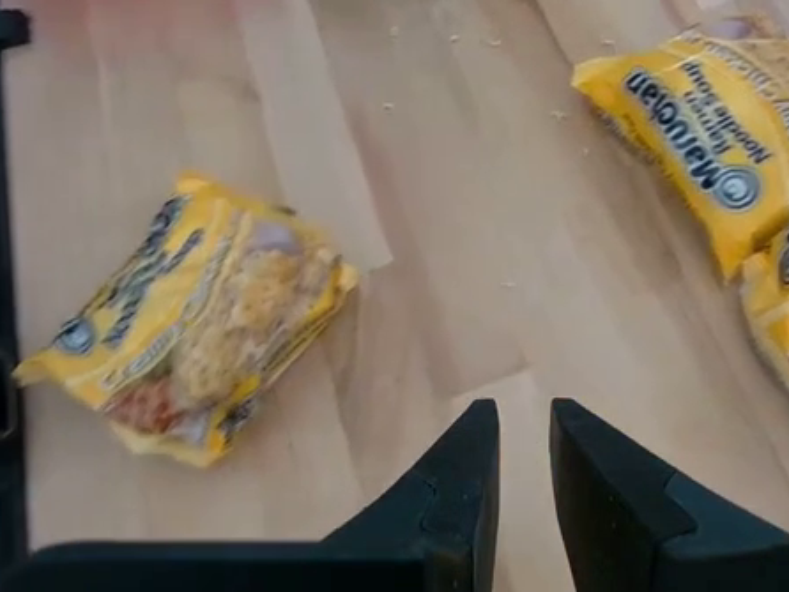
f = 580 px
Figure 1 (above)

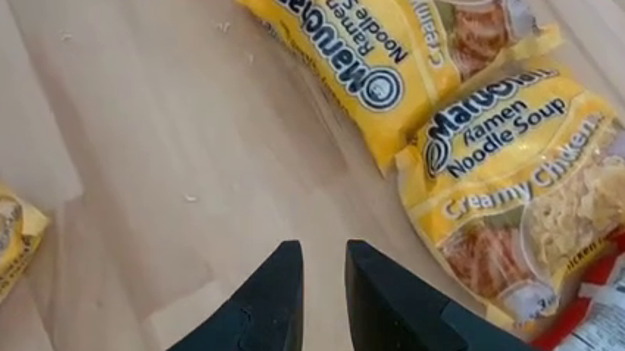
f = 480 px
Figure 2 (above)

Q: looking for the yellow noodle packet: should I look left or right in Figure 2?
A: Right.
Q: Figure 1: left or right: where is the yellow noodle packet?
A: Left.
